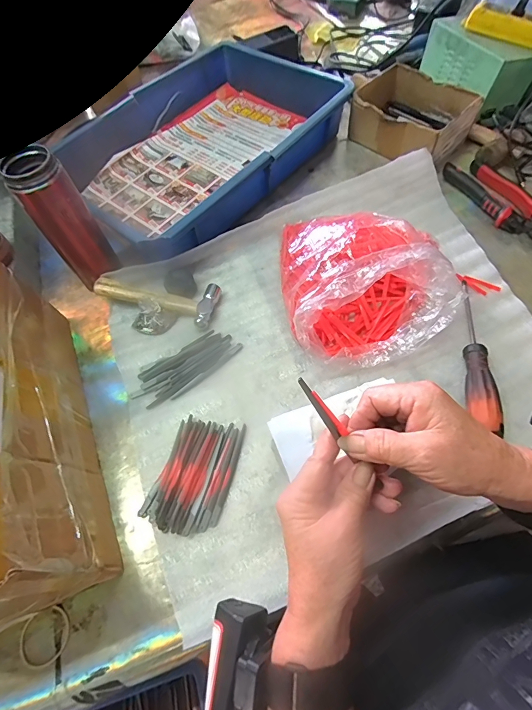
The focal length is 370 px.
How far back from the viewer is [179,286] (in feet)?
1.61

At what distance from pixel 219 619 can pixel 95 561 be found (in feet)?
0.40

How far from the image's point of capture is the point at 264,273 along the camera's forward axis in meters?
0.51

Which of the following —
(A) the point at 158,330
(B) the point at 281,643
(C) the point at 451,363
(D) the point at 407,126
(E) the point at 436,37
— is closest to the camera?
(B) the point at 281,643

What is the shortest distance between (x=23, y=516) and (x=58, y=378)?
16.0 centimetres

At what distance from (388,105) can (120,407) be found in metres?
0.65

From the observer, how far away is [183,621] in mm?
318

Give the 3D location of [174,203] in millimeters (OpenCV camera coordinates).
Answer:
(-142, -235, 582)

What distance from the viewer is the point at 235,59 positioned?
685 mm

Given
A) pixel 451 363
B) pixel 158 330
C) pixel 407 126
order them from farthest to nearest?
1. pixel 407 126
2. pixel 158 330
3. pixel 451 363

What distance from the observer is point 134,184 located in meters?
0.61

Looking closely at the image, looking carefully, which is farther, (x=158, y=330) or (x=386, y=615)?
(x=158, y=330)

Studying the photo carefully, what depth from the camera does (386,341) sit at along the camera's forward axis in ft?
1.34

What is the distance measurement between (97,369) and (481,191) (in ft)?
1.89

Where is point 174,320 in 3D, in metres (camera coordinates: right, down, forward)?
(-0.117, -0.043, 0.476)

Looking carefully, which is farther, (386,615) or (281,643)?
(386,615)

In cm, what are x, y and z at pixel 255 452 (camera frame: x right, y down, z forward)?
(-1.1, 10.2, 39.4)

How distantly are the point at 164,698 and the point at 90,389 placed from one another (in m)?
0.43

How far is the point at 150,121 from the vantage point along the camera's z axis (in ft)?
2.13

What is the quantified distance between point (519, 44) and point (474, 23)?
0.255 ft

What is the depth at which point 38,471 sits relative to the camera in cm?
30.2

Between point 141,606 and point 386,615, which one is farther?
point 141,606

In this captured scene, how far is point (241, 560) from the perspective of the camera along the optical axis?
1.130 feet
